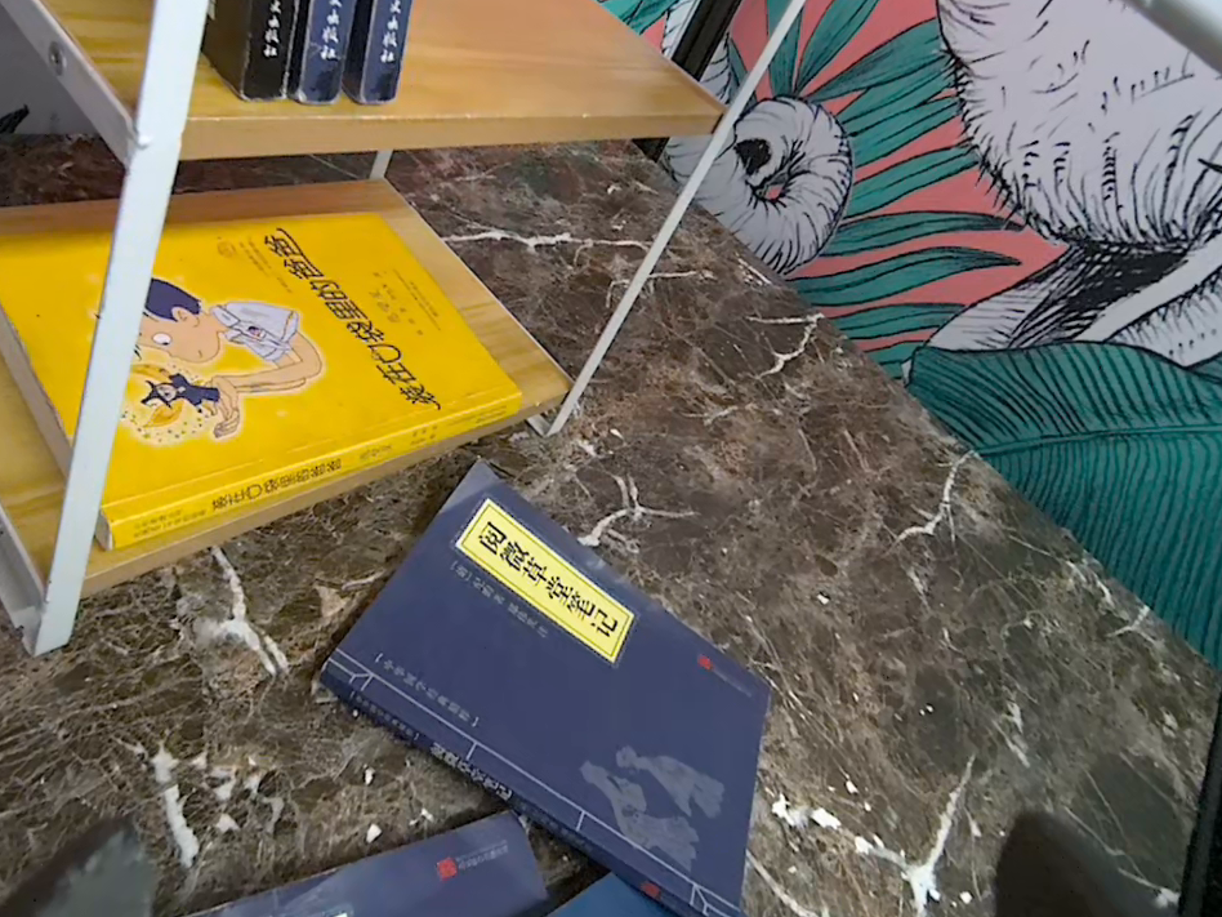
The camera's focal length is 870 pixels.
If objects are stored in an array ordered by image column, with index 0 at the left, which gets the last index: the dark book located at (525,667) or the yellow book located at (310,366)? the dark book
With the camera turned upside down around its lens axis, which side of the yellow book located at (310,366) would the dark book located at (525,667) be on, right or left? left
